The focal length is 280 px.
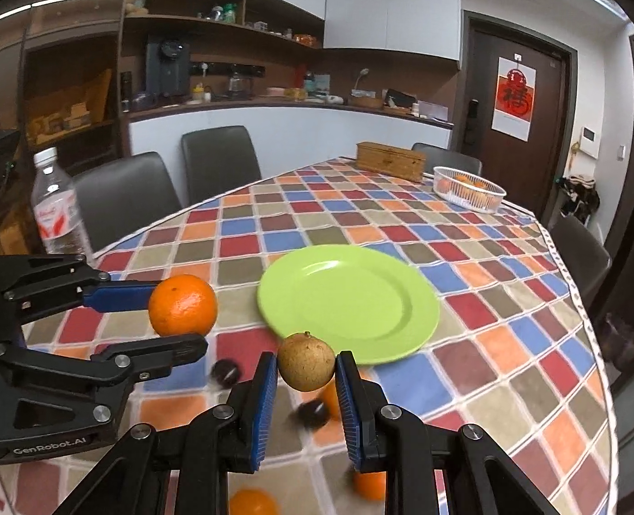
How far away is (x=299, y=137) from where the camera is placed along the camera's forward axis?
1.67 meters

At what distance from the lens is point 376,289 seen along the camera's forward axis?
0.36m

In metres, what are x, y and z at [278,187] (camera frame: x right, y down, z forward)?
(-0.103, -0.191, 0.734)

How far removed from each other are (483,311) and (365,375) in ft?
0.72

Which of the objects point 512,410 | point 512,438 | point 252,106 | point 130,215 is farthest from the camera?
point 252,106

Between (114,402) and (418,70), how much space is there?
2.39 m

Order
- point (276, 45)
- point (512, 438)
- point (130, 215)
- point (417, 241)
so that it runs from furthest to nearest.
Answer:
point (276, 45), point (130, 215), point (417, 241), point (512, 438)

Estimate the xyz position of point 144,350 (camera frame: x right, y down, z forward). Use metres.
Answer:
(-0.075, 0.039, 0.099)

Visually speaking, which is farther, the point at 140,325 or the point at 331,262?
the point at 331,262

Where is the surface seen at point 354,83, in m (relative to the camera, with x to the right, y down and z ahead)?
(0.325, -1.461, 1.986)

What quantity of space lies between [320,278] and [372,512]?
28.3cm

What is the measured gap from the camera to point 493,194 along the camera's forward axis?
681mm

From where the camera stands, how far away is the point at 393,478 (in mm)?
48

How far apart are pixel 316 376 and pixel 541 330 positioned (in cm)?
40.2

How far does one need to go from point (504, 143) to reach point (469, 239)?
194.3 centimetres

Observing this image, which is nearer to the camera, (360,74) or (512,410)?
(512,410)

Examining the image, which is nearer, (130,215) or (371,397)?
(371,397)

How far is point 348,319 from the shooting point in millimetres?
307

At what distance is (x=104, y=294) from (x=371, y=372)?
23.4 cm

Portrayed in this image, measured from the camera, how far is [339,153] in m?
2.07

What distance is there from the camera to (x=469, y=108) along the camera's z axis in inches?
70.82

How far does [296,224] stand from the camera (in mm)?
525

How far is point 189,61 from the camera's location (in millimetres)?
1129
